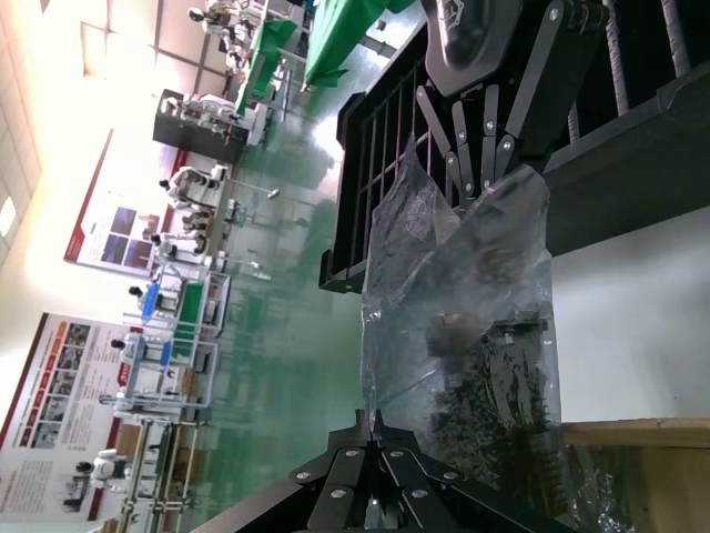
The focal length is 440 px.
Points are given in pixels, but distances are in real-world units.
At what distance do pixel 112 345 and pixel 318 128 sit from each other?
479.2cm

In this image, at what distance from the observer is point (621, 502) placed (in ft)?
1.11

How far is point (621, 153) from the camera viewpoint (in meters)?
0.31

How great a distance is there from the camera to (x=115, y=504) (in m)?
6.36

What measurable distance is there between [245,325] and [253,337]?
517mm

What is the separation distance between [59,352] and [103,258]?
163.4cm

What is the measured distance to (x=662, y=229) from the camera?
0.39 meters

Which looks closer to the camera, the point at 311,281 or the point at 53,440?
the point at 311,281

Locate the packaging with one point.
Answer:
(467, 289)

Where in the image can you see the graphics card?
[494, 383]

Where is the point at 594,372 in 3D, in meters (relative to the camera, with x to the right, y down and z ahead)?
(0.231, 0.103, 0.411)

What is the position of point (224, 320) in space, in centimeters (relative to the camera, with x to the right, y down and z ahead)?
(-196.4, 86.2, 671.3)

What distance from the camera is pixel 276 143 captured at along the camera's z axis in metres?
6.08

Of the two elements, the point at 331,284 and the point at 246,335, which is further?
the point at 246,335

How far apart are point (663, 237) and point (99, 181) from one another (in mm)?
8695

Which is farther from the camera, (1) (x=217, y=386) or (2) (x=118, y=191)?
(2) (x=118, y=191)

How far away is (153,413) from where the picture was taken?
19.978 feet

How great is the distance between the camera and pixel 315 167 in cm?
420.5

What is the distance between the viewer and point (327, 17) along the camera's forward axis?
184.1cm
